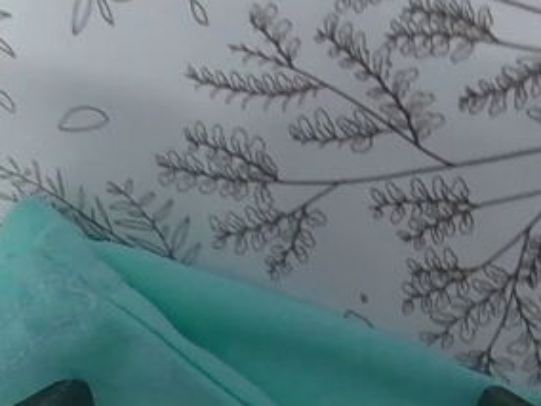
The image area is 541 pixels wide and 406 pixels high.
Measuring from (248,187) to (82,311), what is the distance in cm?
4.3

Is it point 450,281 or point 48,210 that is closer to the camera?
point 450,281

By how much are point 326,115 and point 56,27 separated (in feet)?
0.182

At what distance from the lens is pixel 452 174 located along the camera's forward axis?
135mm

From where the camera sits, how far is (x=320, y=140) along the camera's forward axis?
140 mm

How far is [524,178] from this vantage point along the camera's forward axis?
13.1 centimetres

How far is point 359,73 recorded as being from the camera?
13.4cm

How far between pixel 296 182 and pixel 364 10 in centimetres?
3.3

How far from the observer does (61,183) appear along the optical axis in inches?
6.37

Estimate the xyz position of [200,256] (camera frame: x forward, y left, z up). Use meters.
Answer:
(0.157, 0.014, -0.011)

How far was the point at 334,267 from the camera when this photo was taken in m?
0.148

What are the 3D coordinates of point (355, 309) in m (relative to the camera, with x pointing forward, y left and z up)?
(0.150, -0.017, -0.022)

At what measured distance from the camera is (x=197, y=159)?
0.150m

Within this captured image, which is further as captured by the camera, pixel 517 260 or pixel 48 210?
pixel 48 210

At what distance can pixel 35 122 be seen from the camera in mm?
159

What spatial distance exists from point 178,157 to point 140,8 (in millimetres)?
28

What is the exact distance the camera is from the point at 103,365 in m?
0.155

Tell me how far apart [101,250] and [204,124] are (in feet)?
0.116

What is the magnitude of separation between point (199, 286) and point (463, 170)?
57 mm

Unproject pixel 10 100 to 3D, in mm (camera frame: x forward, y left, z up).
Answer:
(159, 53, 21)
